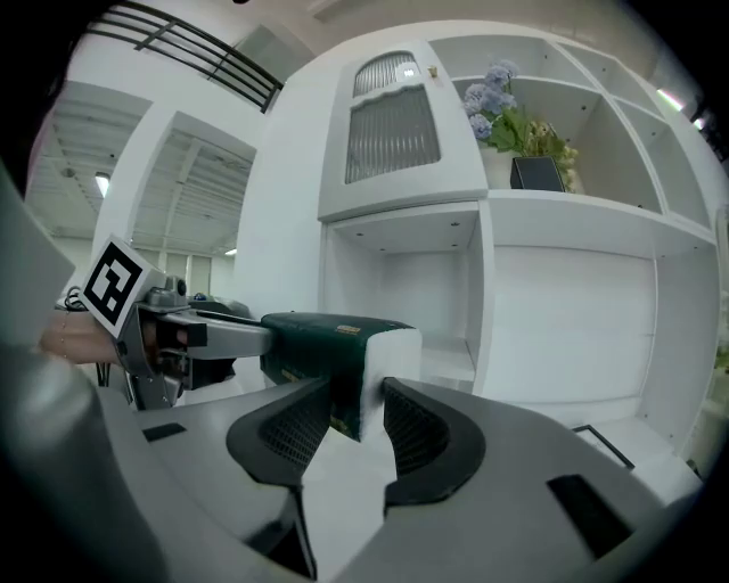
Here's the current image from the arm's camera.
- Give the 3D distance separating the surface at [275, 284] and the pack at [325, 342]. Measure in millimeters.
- 824 mm
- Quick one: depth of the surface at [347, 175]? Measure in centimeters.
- 29.7 cm
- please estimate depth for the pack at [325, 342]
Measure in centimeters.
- 11.2 cm
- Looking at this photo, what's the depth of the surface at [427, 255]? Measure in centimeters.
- 46.4 cm
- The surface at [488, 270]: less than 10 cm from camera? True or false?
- false
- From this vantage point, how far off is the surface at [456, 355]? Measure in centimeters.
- 27.4 cm
